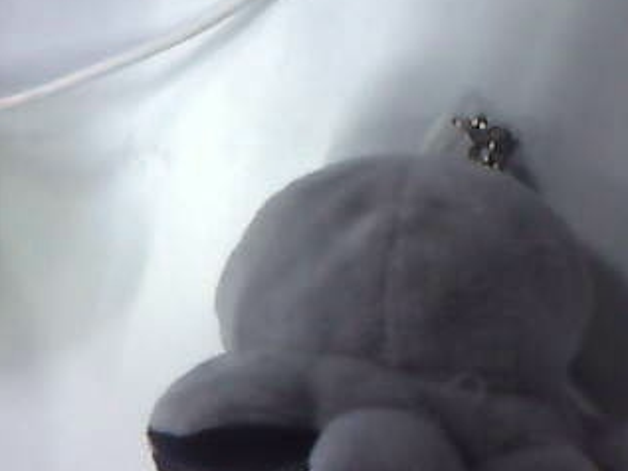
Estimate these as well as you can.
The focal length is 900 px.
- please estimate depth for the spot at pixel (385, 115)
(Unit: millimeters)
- I'd estimate 186 millimeters.
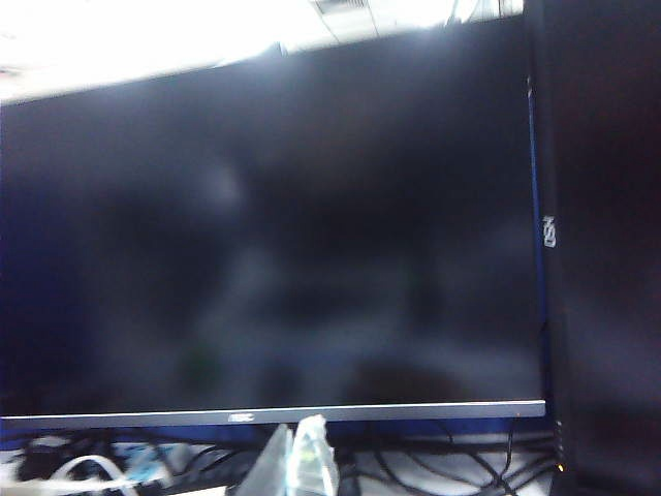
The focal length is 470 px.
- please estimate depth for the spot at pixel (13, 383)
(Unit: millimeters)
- I'd estimate 551 millimeters.
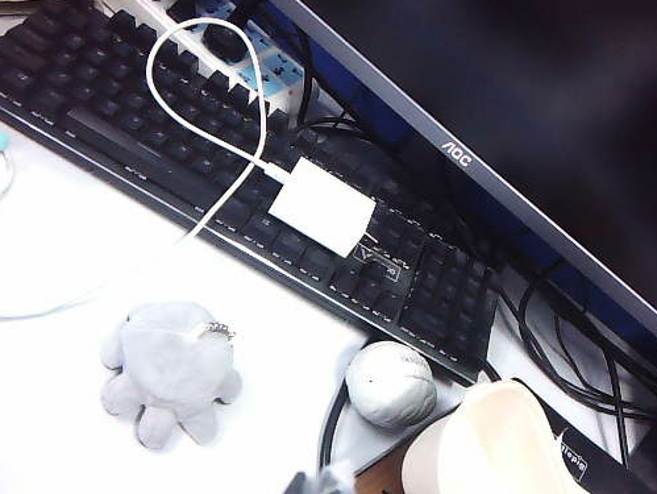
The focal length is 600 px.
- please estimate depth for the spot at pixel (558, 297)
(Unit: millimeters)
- I'd estimate 610 millimeters.
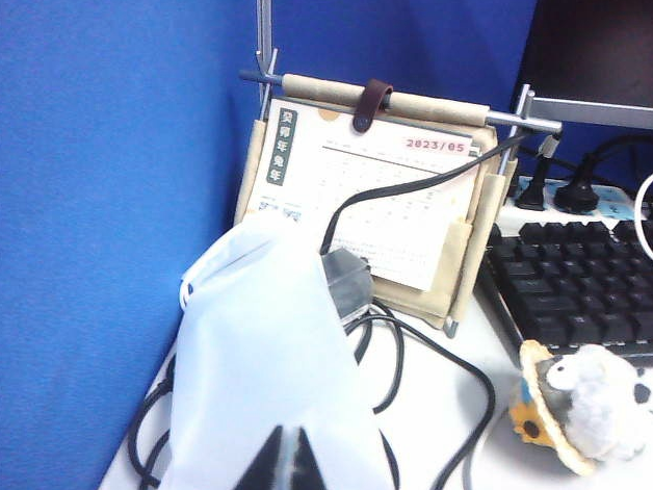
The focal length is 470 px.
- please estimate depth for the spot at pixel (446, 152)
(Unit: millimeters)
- I'd estimate 330 millimeters.
